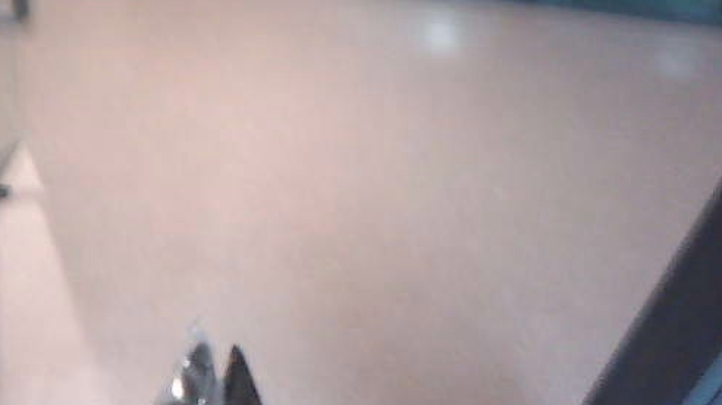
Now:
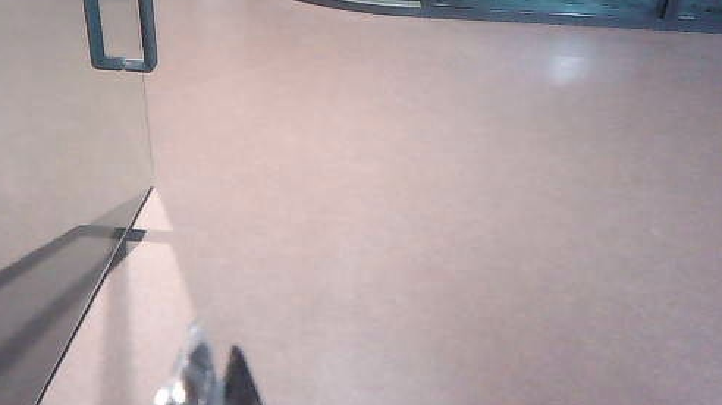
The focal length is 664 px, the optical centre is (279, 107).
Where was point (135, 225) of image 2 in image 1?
[0, 179]
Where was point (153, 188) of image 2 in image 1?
[20, 141]
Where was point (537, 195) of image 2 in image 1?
[399, 157]
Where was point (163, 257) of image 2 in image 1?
[30, 214]
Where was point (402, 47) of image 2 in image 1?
[285, 7]
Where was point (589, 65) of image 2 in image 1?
[455, 32]
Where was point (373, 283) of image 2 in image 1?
[243, 240]
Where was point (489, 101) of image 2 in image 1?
[363, 65]
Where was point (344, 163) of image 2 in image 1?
[221, 121]
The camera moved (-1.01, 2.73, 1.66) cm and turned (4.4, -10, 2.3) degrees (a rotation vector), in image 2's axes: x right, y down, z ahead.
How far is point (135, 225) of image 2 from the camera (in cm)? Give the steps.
Match in image 1: (0, 179)
Lens distortion: small
With the camera's turn undone = (0, 179) rotated by (-4.4, 10, -2.3) degrees = (130, 234)
Disparity in y = 234 - 225 = 9 px, too small to triangulate
Depth ~ 160.7 cm
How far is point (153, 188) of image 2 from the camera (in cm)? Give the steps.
Match in image 1: (20, 141)
Lens distortion: small
With the camera's turn undone = (20, 141) rotated by (-4.4, 10, -2.3) degrees = (147, 197)
Disparity in y = 197 - 188 = 9 px, too small to triangulate
Depth ~ 174.5 cm
